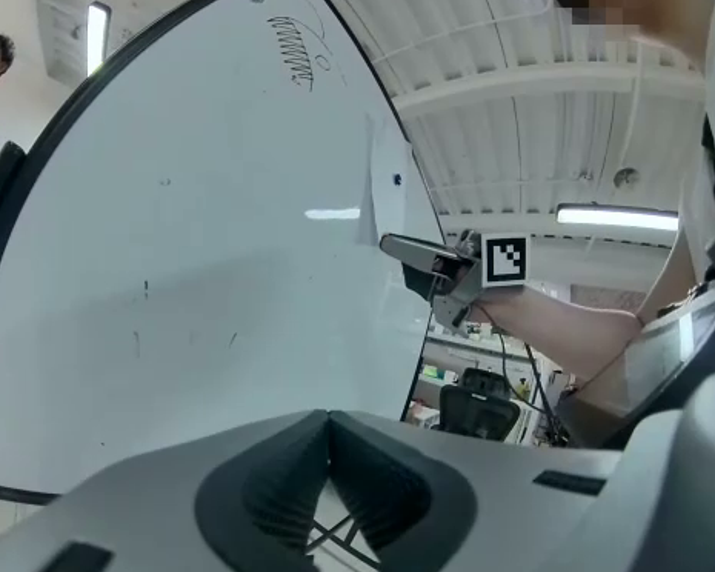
the depth at point 368,208? Answer in millimeters. No need to be exact.
Answer: 493 mm.
depth from camera for point 188,354
Answer in millimeters. No need to be exact.
Answer: 209 mm.
Is it point 122,185 or point 232,225 that's closer to the camera?
Answer: Point 122,185.
Between point 131,306 and point 391,156, what's the distance? Answer in millimeters. No need to be exact.
Answer: 616 mm.
